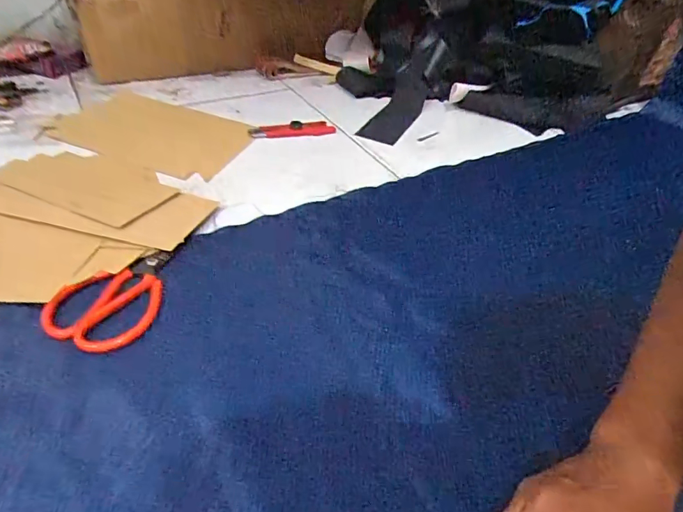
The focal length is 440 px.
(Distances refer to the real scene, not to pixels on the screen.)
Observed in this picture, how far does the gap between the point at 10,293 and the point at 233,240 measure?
0.267m

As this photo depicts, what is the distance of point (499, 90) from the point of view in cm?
90.1

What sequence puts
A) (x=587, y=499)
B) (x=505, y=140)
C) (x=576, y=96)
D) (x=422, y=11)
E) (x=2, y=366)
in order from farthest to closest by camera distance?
(x=422, y=11)
(x=576, y=96)
(x=505, y=140)
(x=2, y=366)
(x=587, y=499)

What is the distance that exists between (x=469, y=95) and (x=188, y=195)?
59.9 cm

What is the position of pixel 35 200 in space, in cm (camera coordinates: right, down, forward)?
(-39.8, -7.3, 57.7)

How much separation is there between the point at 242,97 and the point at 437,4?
0.527 meters

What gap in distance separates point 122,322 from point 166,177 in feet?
0.884

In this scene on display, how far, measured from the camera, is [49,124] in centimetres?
76.3

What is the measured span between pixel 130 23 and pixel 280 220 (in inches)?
26.40

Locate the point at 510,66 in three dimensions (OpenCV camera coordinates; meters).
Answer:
(0.338, -0.380, 0.874)

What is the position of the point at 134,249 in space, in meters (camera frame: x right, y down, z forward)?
(-0.242, -0.007, 0.519)

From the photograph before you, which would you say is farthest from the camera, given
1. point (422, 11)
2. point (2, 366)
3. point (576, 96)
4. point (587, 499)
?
point (422, 11)

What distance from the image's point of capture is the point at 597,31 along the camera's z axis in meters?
0.869

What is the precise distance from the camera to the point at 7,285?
0.533m

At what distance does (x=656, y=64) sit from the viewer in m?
0.928

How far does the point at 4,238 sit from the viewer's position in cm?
55.0

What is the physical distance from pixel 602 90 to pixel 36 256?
1.074 m

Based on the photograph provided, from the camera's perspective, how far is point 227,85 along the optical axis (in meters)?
0.950

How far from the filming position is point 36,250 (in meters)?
0.543

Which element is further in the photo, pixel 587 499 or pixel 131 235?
pixel 131 235

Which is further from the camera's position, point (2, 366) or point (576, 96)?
point (576, 96)

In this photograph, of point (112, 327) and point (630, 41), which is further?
point (630, 41)

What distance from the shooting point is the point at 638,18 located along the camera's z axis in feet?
2.859
